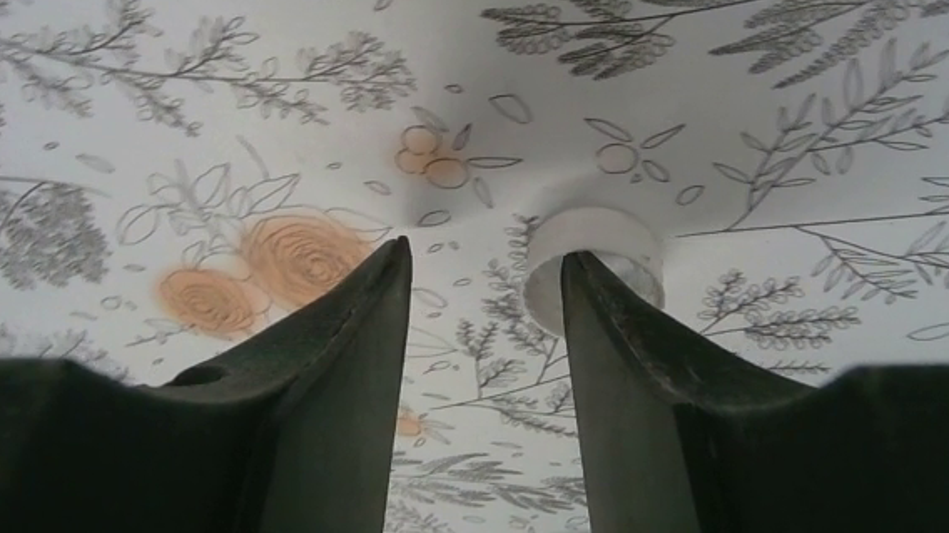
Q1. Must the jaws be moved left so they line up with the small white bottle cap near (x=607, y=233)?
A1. No

